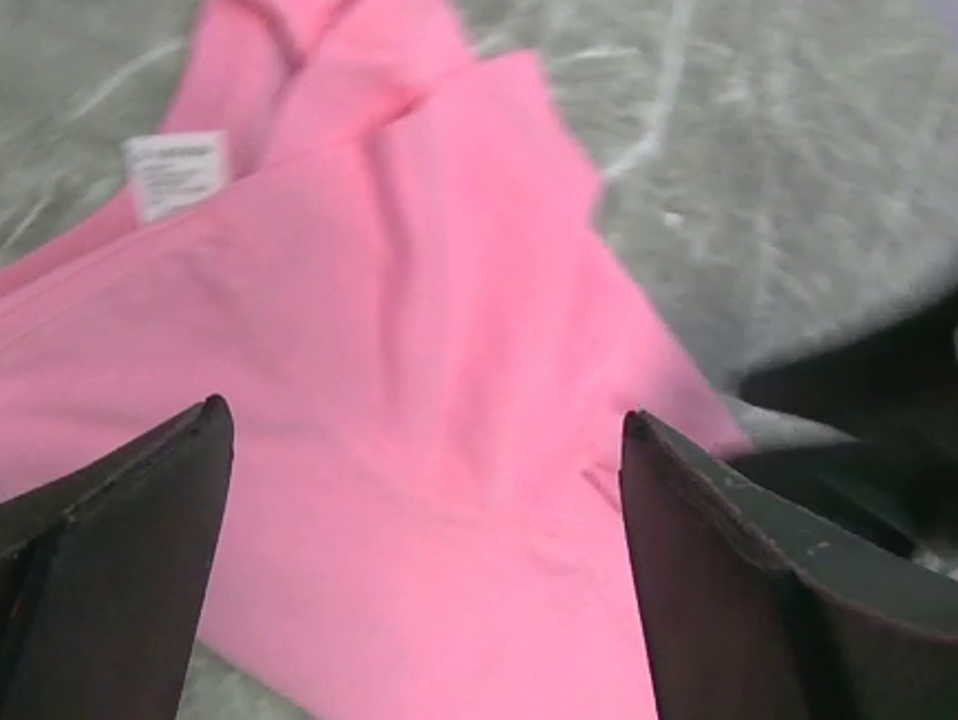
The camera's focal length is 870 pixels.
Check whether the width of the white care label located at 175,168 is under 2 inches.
yes
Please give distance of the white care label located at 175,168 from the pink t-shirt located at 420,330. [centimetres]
Roughly 11.4 centimetres in a straight line.
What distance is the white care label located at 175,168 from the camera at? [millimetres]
It's roughly 278 millimetres from the lens.
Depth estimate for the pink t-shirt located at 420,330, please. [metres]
0.344 metres.
